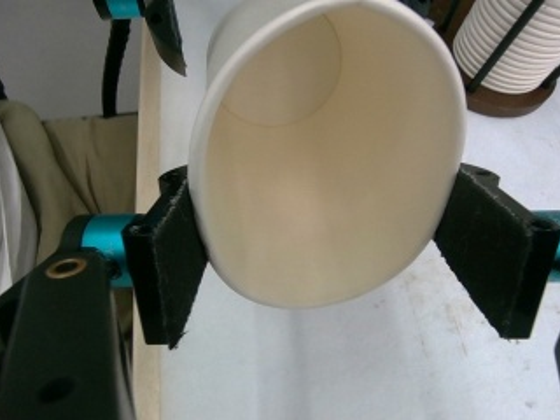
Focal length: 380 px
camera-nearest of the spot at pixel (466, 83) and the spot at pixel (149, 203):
The spot at pixel (149, 203).
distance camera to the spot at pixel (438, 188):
10 cm.
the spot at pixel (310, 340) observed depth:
21 cm.
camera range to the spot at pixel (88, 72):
111 cm.
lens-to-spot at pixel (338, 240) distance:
13 cm.
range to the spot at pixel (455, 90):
9 cm.
